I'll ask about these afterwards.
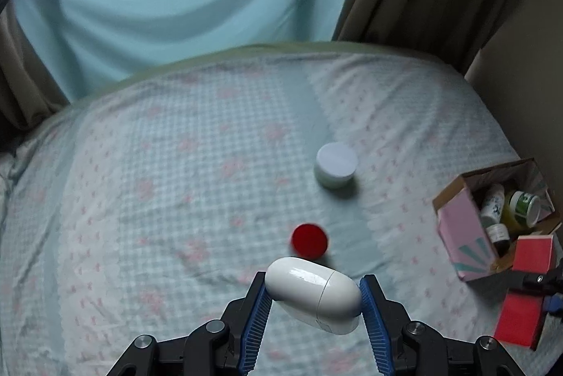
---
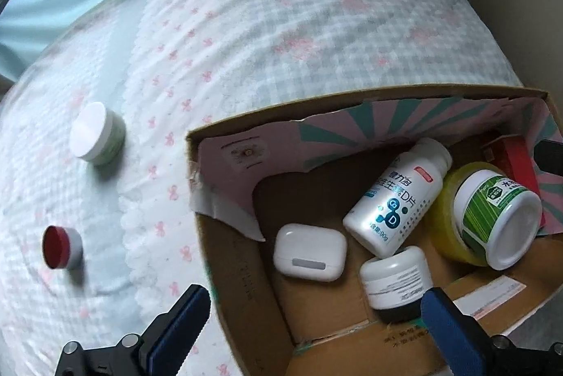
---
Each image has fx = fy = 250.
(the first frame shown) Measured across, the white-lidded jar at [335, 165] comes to 67mm.
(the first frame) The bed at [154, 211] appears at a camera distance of 356mm.
